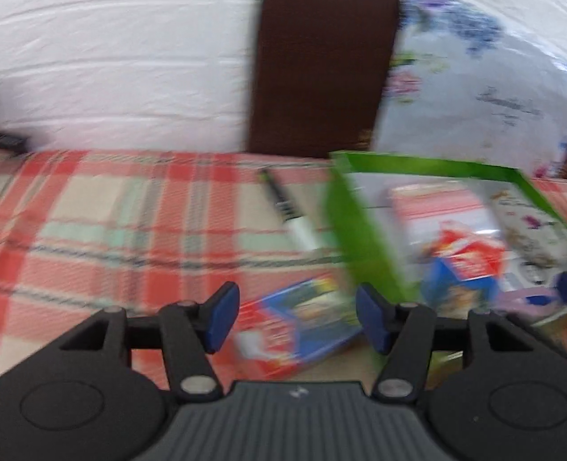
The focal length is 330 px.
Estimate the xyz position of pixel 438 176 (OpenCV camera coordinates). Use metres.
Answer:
(0.173, -0.059, 0.342)

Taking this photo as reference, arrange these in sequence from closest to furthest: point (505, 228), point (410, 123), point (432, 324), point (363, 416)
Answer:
point (363, 416) → point (432, 324) → point (505, 228) → point (410, 123)

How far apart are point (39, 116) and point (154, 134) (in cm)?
17.4

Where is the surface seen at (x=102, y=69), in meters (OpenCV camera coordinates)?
(-0.222, -0.191, 0.328)

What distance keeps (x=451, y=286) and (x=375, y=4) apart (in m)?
0.313

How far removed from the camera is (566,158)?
510mm

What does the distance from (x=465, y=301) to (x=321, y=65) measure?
0.297 meters

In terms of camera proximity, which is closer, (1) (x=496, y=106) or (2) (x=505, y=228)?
(2) (x=505, y=228)

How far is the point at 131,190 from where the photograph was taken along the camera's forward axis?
0.326 meters

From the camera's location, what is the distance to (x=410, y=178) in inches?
13.21

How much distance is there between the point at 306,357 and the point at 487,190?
310mm

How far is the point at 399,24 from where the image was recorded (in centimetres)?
32.4

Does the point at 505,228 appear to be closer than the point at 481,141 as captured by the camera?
Yes

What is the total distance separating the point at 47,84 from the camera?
0.319m

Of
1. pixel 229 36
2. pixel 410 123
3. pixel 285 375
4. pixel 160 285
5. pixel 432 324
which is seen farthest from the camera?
pixel 410 123

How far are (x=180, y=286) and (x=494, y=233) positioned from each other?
28.6cm

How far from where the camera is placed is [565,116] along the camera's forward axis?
439 mm

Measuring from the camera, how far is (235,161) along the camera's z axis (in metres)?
0.399

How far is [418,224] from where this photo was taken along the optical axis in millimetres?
295

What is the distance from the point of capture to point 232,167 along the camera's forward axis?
0.388 meters

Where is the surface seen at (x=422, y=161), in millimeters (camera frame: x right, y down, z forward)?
(146, -71, 324)

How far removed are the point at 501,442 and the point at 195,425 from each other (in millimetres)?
54

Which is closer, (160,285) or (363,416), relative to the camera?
(363,416)
